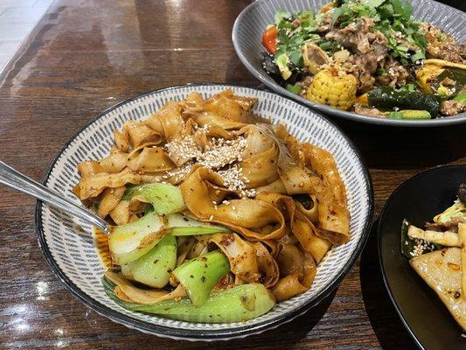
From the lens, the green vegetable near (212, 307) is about 35.6 cm away.
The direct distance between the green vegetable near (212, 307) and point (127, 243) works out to 7.0 cm.
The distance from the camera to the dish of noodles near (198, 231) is 39.2 cm.
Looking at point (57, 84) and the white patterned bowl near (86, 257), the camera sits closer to the white patterned bowl near (86, 257).
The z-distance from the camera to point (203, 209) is 39.6 cm.
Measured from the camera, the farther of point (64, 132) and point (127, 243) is point (64, 132).
